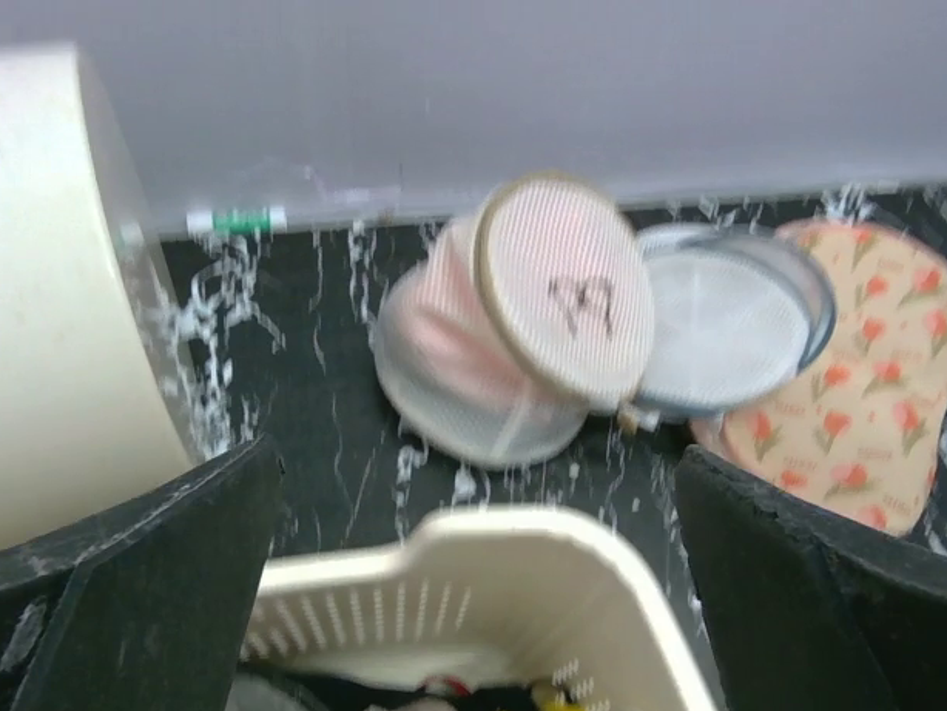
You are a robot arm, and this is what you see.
how far is the hand from the laundry bag located at (515, 320) at the finger tips
24.3cm
How far must the jaws travel forward to reach the level of the white perforated basket located at (515, 597)?
3.8cm
How far does the white perforated basket located at (515, 597) sit to either side of the jaws?
1.7cm to the right
